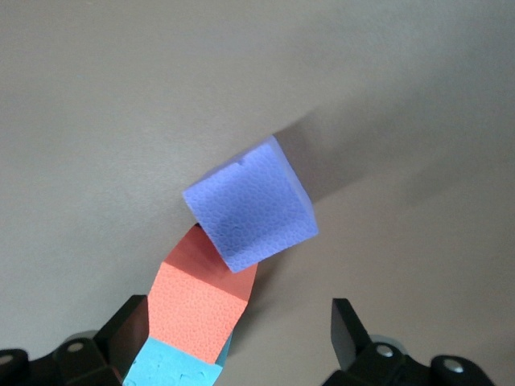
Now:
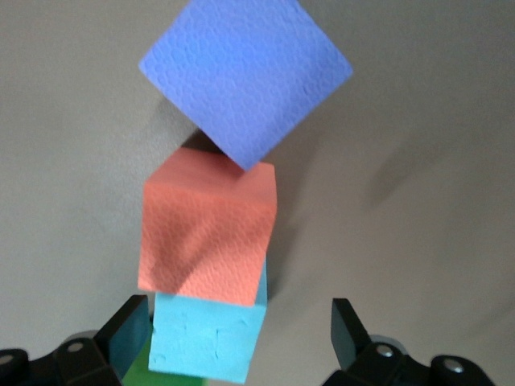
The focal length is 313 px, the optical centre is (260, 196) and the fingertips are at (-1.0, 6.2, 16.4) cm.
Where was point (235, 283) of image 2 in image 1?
[204, 345]
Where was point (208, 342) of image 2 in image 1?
[172, 382]
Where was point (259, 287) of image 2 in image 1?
[221, 352]
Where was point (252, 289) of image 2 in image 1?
[215, 352]
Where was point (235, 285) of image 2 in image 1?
[204, 346]
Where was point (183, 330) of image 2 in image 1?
[156, 367]
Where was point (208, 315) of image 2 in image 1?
[178, 362]
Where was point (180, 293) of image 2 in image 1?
[163, 341]
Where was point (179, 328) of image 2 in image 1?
[154, 365]
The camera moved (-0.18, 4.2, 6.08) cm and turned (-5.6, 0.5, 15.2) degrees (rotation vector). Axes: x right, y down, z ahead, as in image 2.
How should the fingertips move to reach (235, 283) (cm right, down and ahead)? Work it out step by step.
In image 1: (204, 345)
Lens distortion: small
With the camera's turn undone = (204, 345) rotated by (5.6, -0.5, -15.2) degrees = (239, 319)
Disparity in y = 319 − 283 = 36 px
Pixels from centre = 319 − 196 = 123 px
Depth = (focal length × move down − pixels from centre × move ahead) ÷ disparity = (313 × 4.2 − 123 × 6.08) ÷ 36 = (1314.6 − 747.84) ÷ 36 = 566.76 ÷ 36 = 15.7 cm
Right of the camera = (x − centre x) × depth ÷ focal length = (235 − 260) × 15.7 ÷ 313 = -1.3 cm
Down from the camera = (y − centre y) × depth ÷ focal length = (283 − 196) × 15.7 ÷ 313 = 4.4 cm
From the fingertips = (right, down, depth) − fingertips = (-1.3, 4.4, 15.7) − (-1.0, 6.2, 16.4) = (-0.3, -1.8, -0.7) cm
If I closed now, would that point be between the fingertips? no
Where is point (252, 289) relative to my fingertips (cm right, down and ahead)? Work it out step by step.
In image 1: (215, 352)
Lens distortion: small
With the camera's turn undone = (215, 352) rotated by (5.6, -0.5, -15.2) degrees = (251, 322)
Disparity in y = 322 − 289 = 33 px
Pixels from centre = 322 − 196 = 126 px
Depth = (focal length × move down − pixels from centre × move ahead) ÷ disparity = (313 × 4.2 − 126 × 6.08) ÷ 33 = (1314.6 − 766.08) ÷ 33 = 548.52 ÷ 33 = 16.6 cm
Right of the camera = (x − centre x) × depth ÷ focal length = (252 − 260) × 16.6 ÷ 313 = -0.4 cm
Down from the camera = (y − centre y) × depth ÷ focal length = (289 − 196) × 16.6 ÷ 313 = 4.9 cm
From the fingertips = (right, down, depth) − fingertips = (-0.4, 4.9, 16.6) − (-1.0, 6.2, 16.4) = (0.6, -1.3, 0.2) cm
If I closed now, would that point be between the fingertips? maybe
